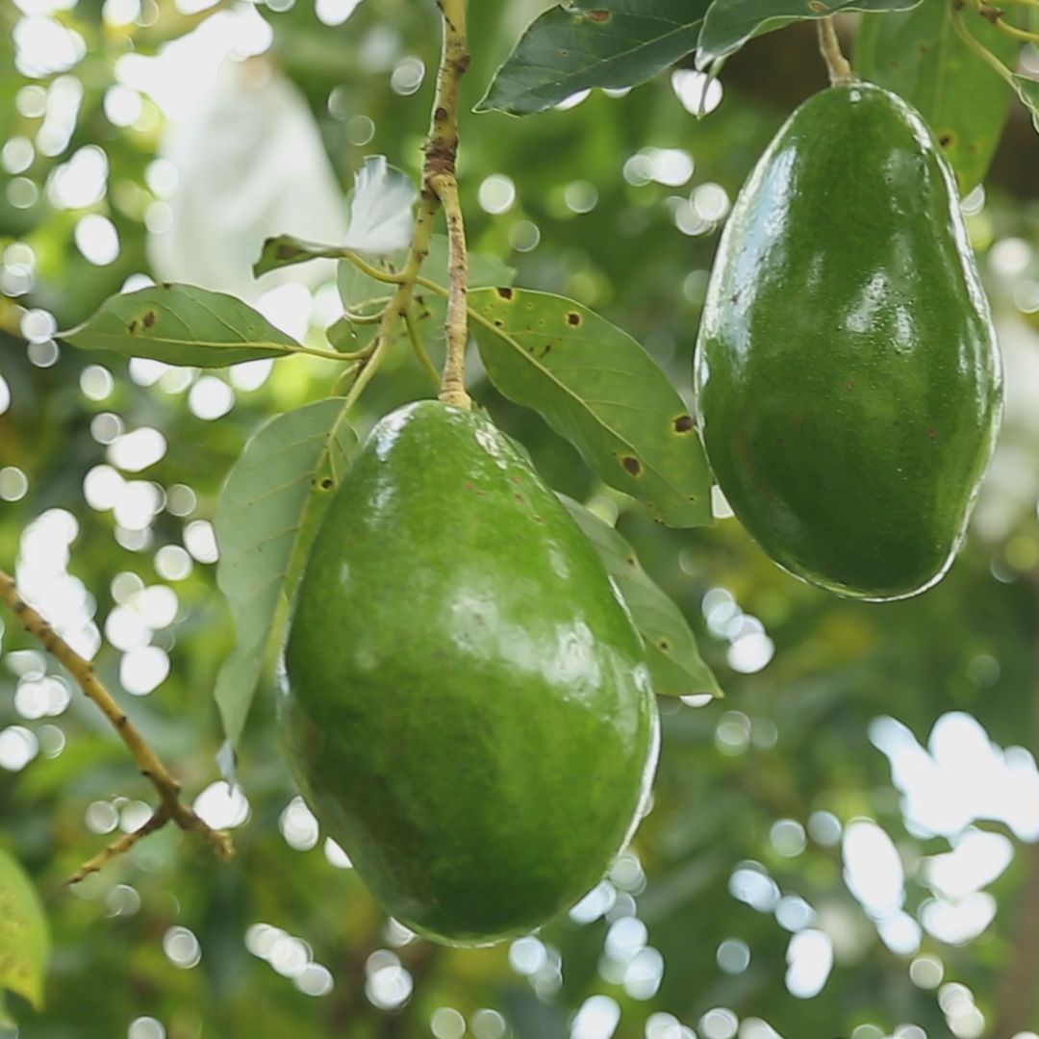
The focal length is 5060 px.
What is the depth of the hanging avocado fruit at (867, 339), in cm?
138.6
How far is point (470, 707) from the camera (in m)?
1.329
